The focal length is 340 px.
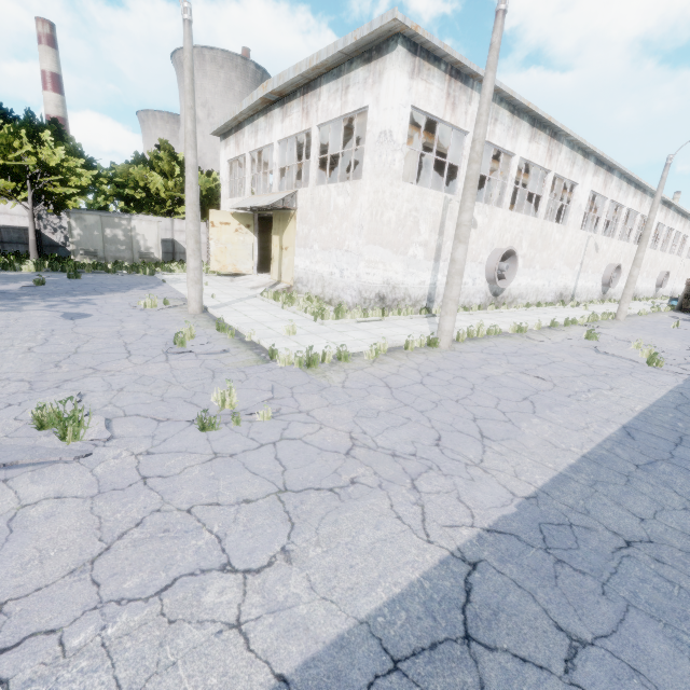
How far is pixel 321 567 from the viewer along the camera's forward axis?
3031 millimetres

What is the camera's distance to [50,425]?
14.8 feet

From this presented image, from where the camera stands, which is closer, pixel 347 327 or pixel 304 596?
pixel 304 596

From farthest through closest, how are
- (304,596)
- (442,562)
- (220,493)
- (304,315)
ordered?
(304,315), (220,493), (442,562), (304,596)

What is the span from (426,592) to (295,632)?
1.11m

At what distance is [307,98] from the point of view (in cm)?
1634

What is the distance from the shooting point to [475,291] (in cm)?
1864

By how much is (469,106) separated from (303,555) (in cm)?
1759

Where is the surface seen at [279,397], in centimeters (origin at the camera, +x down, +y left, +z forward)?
(95, 118, 626)

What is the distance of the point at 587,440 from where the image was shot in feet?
18.8

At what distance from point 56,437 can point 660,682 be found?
6.43 meters

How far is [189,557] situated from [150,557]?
32 cm

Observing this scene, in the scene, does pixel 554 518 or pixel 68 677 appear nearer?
pixel 68 677

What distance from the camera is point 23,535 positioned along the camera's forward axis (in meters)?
3.07

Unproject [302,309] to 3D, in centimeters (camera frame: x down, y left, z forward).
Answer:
(-148, 180, 1461)

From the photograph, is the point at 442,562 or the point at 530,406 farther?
the point at 530,406

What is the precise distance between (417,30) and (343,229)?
23.0 ft

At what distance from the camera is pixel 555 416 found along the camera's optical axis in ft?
21.4

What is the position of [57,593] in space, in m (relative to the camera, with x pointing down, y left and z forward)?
(1.89, 2.18, 2.62)

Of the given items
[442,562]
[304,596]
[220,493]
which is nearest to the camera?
[304,596]

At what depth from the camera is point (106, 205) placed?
33000 mm

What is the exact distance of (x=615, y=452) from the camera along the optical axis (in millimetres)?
5445

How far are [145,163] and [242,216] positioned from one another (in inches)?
579
